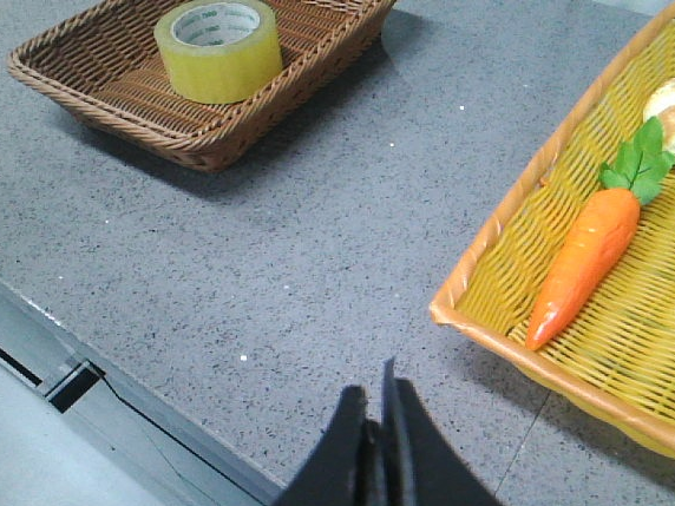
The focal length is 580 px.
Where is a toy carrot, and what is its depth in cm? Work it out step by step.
Pixel: (598, 238)
Edge pixels: (574, 222), (624, 251)
Apparent span = √((624 - 574)² + (251 - 222)²) = 58 px
Actual span ≈ 3.7 cm
Depth = focal length × actual span / apparent span = 580 × 3.7 / 58 = 37.0 cm
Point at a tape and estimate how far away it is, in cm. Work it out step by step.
Pixel: (213, 71)
Edge pixels: (163, 59), (277, 40)
Apparent span = √((277 - 163)² + (59 - 40)²) = 116 px
Actual span ≈ 10.3 cm
Depth = focal length × actual span / apparent span = 580 × 10.3 / 116 = 51.5 cm
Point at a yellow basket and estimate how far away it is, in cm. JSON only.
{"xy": [653, 356], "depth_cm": 36.2}
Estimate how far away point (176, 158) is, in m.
0.492
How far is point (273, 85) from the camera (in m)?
0.467
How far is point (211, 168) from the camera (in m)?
0.487
